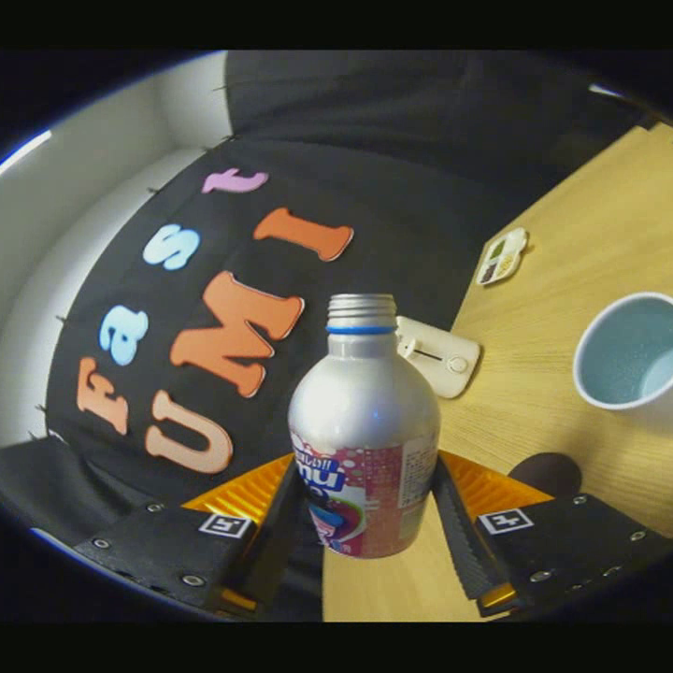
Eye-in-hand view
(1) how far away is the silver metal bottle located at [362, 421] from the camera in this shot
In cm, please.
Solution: 9.9 centimeters
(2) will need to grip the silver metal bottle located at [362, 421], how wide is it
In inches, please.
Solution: 2.2 inches
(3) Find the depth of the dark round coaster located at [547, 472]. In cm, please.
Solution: 20.9 centimeters
